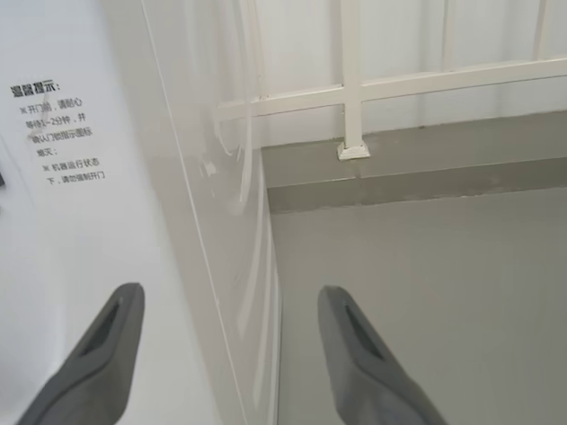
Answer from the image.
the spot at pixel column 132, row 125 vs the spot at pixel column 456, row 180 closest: the spot at pixel column 132, row 125
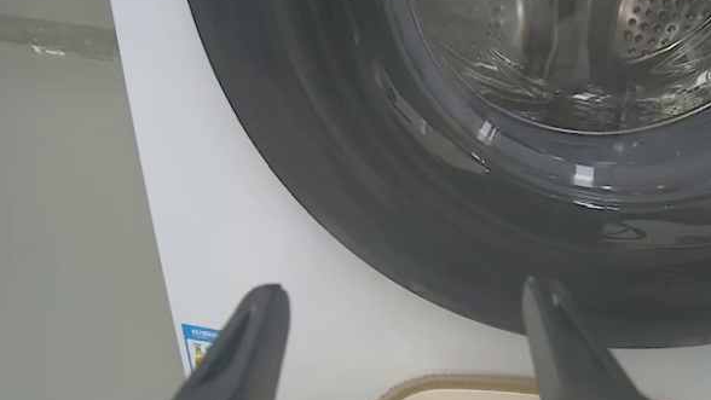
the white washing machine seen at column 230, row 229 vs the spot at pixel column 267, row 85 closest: the spot at pixel column 267, row 85
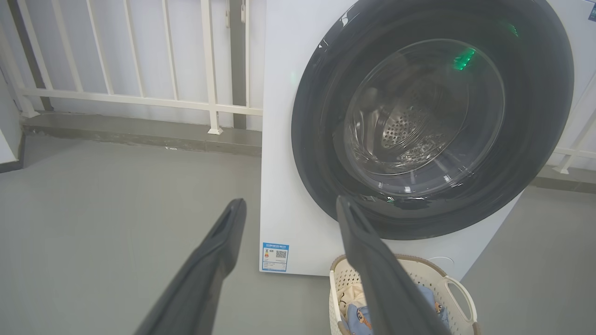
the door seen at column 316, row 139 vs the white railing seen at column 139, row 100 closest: the door
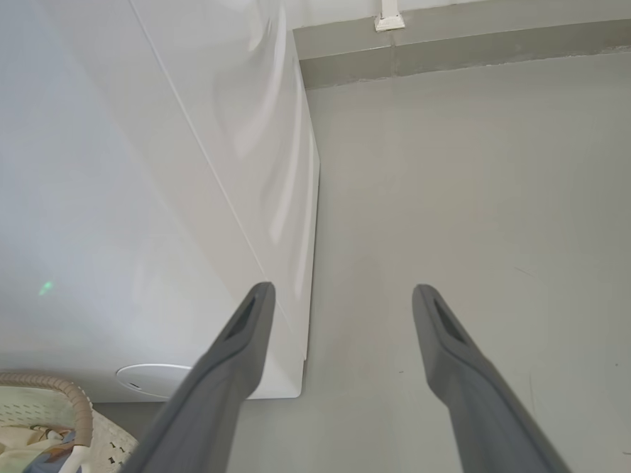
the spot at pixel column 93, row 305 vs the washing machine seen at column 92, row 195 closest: the washing machine seen at column 92, row 195
